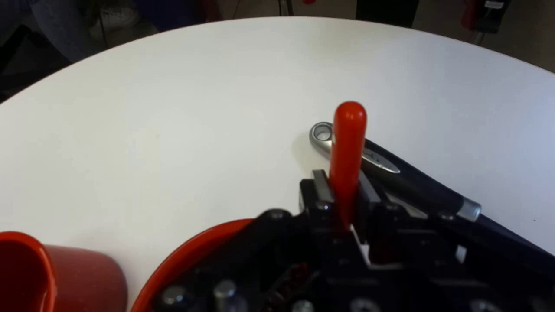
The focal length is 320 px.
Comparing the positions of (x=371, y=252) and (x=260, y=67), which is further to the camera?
(x=260, y=67)

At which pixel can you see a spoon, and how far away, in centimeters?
(348,138), 13.8 centimeters

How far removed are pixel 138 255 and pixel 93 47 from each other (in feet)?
3.455

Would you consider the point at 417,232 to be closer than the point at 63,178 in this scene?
Yes

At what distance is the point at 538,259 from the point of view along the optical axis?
99 mm

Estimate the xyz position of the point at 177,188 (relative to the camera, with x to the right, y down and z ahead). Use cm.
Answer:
(-8.9, 2.9, 28.5)

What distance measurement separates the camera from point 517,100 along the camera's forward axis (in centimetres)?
25.4

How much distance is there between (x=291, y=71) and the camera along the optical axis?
1.000ft

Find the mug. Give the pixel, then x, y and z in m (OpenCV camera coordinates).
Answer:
(89, 273), at (-0.131, 0.082, 0.222)

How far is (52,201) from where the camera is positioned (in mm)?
305

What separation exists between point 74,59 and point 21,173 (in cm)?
92.8

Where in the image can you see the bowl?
(204, 245)

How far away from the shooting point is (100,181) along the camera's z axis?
0.302 meters

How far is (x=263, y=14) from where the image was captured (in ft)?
4.407

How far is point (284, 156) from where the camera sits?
0.904 feet

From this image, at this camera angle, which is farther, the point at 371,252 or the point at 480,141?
the point at 480,141

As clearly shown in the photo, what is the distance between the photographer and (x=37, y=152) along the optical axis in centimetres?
32.8

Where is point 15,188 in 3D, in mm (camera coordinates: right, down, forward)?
(-261, 33, 318)

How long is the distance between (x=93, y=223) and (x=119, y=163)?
0.191 ft

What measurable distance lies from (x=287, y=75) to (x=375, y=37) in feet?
0.295
